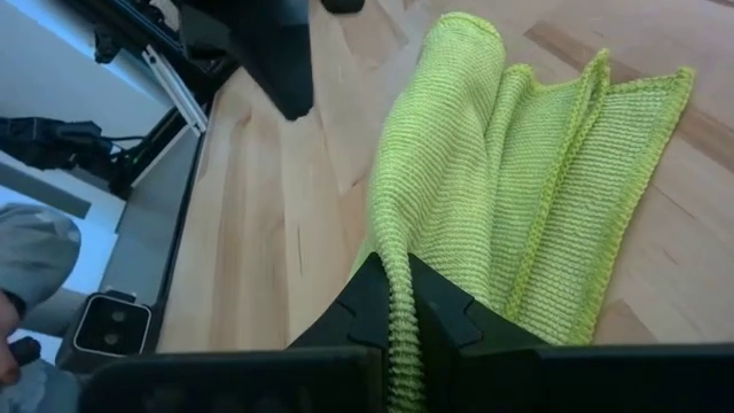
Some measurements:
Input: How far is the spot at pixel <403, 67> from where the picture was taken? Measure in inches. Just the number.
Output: 8.9
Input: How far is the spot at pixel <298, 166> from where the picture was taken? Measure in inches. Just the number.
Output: 9.8
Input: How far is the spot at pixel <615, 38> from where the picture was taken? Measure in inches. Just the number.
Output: 5.4
